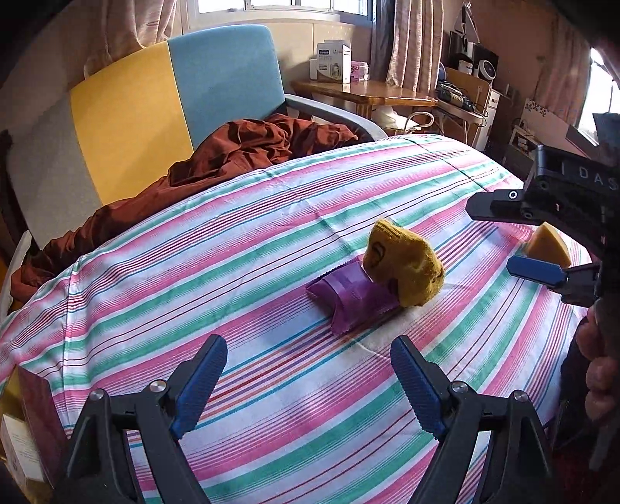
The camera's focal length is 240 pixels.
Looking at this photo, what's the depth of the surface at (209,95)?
Roughly 57.5 cm from the viewpoint.

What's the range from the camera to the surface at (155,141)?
Maybe 56.8 cm.

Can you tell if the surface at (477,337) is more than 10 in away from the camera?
No

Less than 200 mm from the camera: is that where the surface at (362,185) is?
No

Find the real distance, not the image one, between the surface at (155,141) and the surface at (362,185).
Around 69.5 cm.

